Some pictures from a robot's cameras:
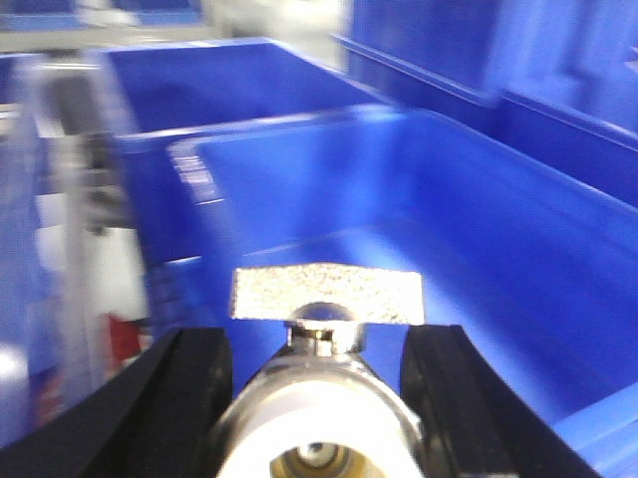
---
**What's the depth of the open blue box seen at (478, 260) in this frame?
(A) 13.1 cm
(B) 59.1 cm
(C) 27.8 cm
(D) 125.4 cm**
B

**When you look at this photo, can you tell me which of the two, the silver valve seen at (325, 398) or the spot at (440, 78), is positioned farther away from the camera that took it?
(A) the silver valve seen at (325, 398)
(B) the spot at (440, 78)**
B

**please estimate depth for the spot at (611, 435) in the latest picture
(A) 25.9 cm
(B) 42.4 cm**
A

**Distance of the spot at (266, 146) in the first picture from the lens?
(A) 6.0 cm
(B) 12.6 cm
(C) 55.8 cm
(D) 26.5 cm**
C

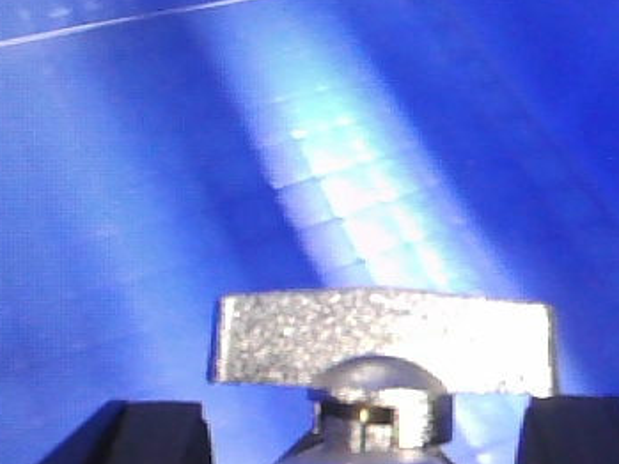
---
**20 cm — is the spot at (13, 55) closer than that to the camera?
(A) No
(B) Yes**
A

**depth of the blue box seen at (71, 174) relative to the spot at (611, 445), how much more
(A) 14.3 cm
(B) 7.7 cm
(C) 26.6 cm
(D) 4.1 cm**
C

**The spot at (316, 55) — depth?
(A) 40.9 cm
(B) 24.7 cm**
A

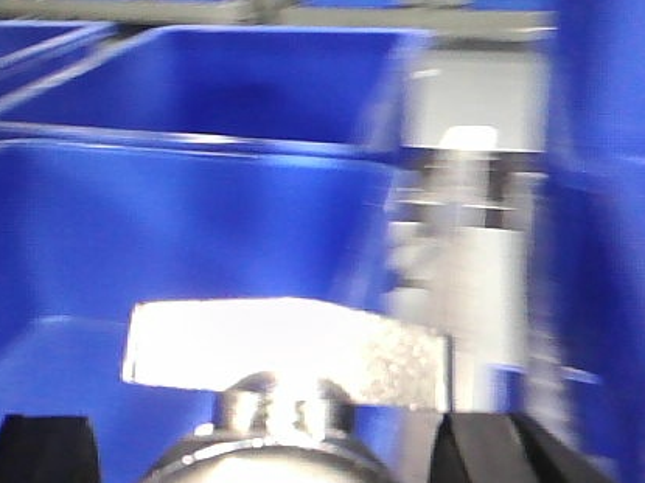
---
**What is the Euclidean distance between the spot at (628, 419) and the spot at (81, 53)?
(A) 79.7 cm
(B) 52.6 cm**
A

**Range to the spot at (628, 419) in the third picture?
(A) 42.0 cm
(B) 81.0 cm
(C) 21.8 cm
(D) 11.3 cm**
A

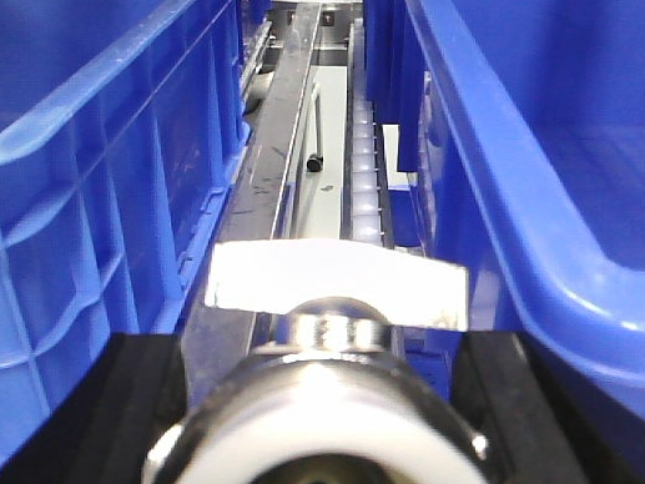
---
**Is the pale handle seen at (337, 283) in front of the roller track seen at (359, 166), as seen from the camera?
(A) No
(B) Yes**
B

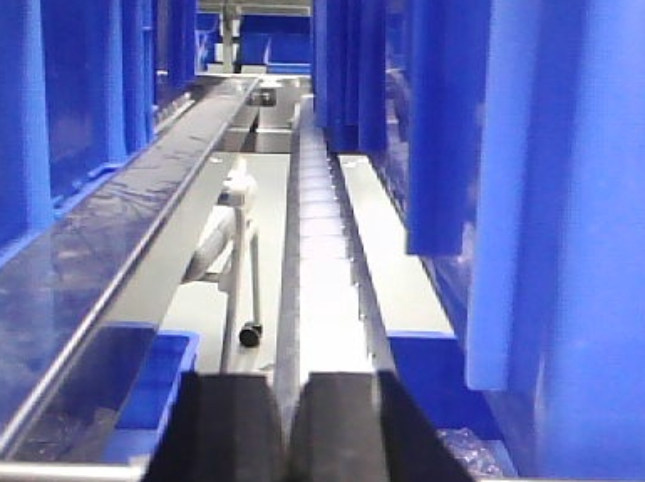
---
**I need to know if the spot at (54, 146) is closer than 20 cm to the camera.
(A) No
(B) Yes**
A

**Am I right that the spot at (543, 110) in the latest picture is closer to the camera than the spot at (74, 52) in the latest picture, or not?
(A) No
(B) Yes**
B

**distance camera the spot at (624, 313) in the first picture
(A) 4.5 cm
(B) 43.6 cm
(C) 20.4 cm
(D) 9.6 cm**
B

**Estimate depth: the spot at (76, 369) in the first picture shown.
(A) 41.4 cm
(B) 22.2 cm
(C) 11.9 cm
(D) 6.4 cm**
A

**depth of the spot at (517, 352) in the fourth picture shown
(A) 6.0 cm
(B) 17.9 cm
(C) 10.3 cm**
C

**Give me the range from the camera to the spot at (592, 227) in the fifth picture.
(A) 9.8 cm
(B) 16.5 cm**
B

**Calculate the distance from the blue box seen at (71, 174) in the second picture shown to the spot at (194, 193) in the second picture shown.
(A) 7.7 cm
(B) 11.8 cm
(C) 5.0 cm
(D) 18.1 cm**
C

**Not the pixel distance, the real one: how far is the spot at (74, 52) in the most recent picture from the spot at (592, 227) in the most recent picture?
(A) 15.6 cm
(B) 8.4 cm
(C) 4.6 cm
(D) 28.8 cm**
D

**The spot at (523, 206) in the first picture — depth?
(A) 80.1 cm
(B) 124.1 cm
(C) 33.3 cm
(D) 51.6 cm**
D

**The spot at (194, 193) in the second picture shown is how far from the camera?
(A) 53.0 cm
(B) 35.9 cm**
B

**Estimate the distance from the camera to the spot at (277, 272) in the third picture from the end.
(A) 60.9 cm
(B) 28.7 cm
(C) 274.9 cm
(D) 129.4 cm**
A

